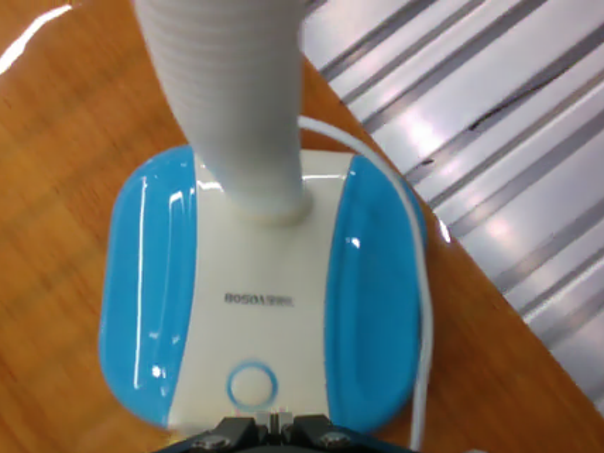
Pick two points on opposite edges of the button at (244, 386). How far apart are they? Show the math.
True size ≈ 2.5 cm
Opposite edges: (227, 386), (275, 386)
Size in the image = 275 - 227 = 48 px
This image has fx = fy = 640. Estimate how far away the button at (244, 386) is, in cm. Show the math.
Distance = focal length × true size / size in the image = 640 × 2.5 / 48 = 33.3 cm
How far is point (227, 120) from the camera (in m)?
0.177
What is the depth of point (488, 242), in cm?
36.3
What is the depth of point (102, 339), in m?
0.341
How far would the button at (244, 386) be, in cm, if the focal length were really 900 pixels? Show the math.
Distance = focal length × true size / size in the image = 900 × 2.5 / 48 = 46.9 cm
